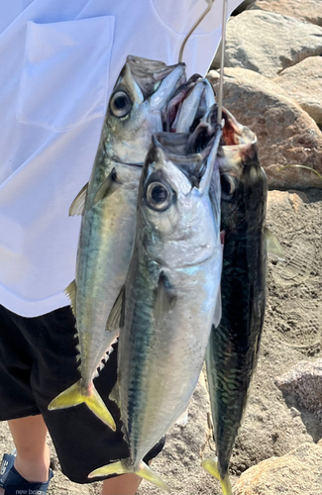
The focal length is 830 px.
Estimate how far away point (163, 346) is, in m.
0.668
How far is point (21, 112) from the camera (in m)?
0.818
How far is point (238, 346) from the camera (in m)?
0.696
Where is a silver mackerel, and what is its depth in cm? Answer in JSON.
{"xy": [114, 214], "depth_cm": 68.8}
